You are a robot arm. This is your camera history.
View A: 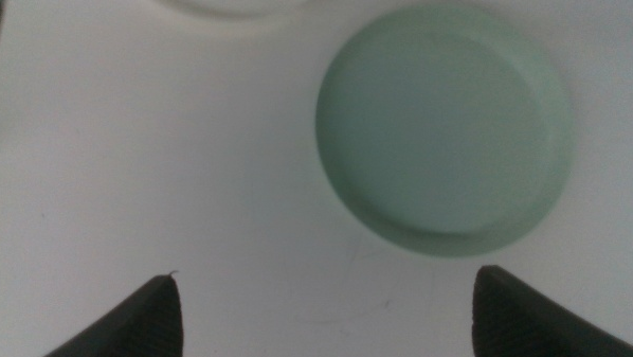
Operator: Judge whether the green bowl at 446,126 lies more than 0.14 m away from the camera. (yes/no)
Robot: Yes.
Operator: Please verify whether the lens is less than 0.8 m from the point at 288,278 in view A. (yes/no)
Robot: Yes.
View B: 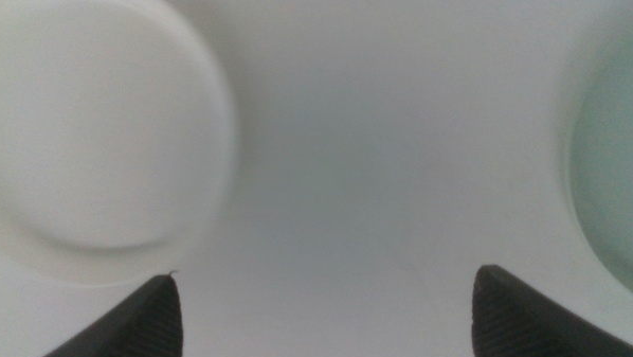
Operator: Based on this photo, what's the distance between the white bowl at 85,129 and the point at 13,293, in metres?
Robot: 0.112
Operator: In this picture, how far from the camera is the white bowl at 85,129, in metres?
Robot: 0.292
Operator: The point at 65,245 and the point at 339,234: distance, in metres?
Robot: 0.167
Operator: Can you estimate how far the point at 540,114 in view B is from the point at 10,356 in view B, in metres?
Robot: 0.361
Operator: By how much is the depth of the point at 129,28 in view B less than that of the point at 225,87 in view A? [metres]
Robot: 0.049
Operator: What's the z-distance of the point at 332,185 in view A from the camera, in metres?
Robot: 0.334
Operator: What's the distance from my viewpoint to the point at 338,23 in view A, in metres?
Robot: 0.356
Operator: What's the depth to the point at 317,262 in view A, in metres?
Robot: 0.325
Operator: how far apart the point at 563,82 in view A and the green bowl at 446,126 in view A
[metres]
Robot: 0.101
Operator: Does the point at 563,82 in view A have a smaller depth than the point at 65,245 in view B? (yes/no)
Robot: No.
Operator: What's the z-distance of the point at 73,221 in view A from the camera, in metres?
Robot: 0.310
